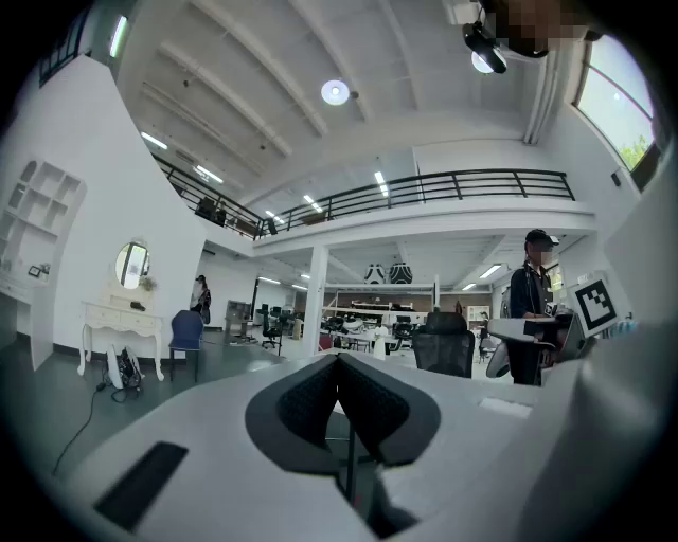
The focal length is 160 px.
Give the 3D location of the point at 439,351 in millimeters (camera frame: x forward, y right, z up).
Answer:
(1012, 779, -611)

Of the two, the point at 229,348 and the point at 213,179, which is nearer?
the point at 229,348

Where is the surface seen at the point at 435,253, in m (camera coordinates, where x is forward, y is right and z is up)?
(3.369, 2.331, 0.425)

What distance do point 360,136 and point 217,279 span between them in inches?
242.11

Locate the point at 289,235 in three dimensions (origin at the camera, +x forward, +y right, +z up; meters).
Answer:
(3.621, -1.096, 0.852)

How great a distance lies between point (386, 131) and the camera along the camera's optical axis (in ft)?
10.875

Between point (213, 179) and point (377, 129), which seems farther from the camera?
point (213, 179)

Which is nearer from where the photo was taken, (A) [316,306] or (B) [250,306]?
(A) [316,306]

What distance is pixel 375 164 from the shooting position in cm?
511.0

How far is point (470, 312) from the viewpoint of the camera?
5073mm

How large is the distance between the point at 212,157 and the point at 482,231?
28.330 feet

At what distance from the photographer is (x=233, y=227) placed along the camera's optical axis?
13.849 ft

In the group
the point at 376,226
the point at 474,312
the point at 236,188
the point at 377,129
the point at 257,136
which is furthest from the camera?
the point at 236,188

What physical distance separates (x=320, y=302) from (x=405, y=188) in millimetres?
2729

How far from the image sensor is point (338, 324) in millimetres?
2754

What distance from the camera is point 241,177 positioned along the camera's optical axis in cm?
588.4

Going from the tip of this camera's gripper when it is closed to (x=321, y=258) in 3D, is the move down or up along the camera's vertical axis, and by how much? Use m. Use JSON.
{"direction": "up", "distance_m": 0.305}

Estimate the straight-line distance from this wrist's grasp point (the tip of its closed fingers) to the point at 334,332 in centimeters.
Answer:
269.2

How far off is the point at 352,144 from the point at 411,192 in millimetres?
2436

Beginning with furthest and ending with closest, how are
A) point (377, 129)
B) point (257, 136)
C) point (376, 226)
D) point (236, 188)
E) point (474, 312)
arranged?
1. point (236, 188)
2. point (474, 312)
3. point (257, 136)
4. point (377, 129)
5. point (376, 226)

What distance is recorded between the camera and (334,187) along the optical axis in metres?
6.539

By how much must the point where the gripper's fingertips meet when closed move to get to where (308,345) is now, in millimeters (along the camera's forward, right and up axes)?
(2623, -509, -1300)

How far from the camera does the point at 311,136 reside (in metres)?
4.397

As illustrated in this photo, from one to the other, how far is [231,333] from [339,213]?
508.7 cm

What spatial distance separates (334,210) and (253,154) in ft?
15.003

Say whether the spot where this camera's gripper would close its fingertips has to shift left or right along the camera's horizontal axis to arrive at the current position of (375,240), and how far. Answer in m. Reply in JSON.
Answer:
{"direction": "right", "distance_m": 0.677}

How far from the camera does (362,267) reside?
5.210 m
